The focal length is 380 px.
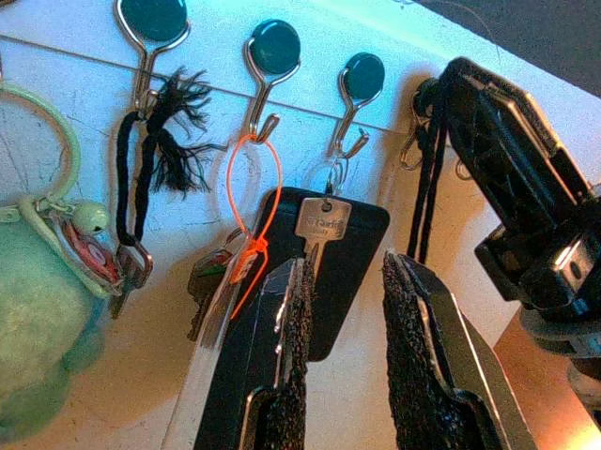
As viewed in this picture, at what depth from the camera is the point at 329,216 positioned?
179mm

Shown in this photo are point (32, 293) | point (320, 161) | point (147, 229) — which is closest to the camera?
point (32, 293)

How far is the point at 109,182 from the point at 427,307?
117mm

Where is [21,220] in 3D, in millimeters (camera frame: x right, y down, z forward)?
(-93, -1, 125)

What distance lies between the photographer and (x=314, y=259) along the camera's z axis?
0.186 meters

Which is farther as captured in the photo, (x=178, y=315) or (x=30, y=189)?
(x=178, y=315)

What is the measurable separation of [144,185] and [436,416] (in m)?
0.121

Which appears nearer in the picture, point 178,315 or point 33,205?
point 33,205

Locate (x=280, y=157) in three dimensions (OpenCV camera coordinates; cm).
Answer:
(-1.0, -2.9, 16.7)

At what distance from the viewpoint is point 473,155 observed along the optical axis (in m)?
0.154

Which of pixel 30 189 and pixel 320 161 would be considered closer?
pixel 30 189

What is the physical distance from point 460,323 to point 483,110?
0.098m

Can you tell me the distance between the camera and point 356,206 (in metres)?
0.187

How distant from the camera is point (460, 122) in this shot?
0.155 m

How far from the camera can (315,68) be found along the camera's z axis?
15.4cm

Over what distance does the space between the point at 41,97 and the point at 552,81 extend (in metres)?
0.261

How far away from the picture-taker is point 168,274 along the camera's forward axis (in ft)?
0.550

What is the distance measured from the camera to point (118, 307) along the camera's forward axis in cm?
16.3

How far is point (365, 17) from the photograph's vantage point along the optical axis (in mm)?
155

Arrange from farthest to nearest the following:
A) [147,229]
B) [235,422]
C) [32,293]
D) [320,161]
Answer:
[320,161] → [147,229] → [32,293] → [235,422]

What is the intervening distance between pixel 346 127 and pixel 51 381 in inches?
6.47

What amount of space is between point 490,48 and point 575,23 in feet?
0.223

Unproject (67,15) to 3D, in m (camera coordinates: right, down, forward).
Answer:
(-0.070, -0.062, 0.112)
